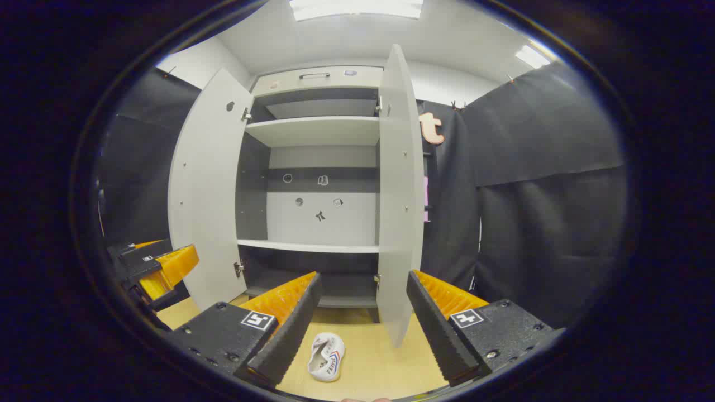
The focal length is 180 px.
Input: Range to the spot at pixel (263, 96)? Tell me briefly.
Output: Somewhere near 47.9 cm.
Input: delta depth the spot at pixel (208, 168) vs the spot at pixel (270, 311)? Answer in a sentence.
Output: That's about 26.0 cm.
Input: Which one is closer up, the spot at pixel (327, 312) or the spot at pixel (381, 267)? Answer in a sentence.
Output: The closer one is the spot at pixel (381, 267).
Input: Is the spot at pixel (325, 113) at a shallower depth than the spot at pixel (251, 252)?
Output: no
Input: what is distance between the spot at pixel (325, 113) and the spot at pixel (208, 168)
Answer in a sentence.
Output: It comes to 57.3 cm.
